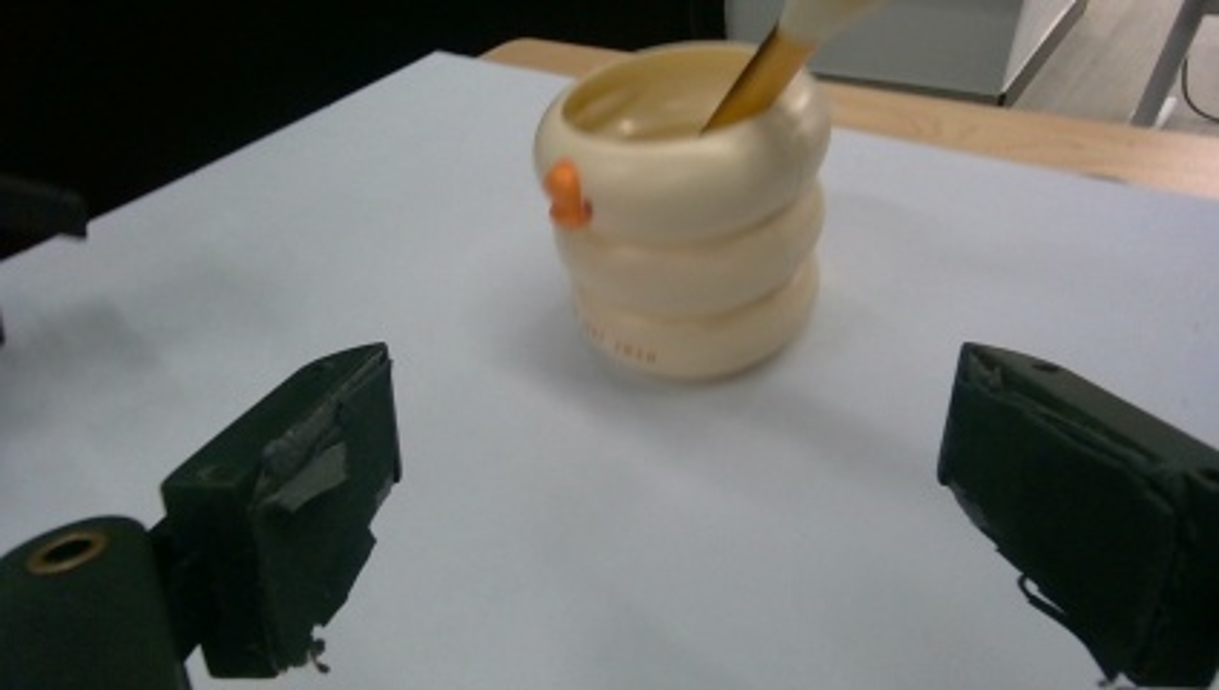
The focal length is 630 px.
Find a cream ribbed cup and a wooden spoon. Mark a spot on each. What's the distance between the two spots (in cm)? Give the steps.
Cream ribbed cup: pixel (685, 231), depth ~ 19.3 cm
Wooden spoon: pixel (769, 56), depth ~ 17.2 cm
Offset in the image plane ~ 4.9 cm
Depth offset = 19.3 - 17.2 = 2.1 cm
Distance = sqrt(offset in the image plane**2 + depth offset**2) = sqrt(4.9**2 + 2.1**2) = 5.3 cm
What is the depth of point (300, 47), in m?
1.042
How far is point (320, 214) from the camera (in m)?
0.407
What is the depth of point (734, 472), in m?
0.217
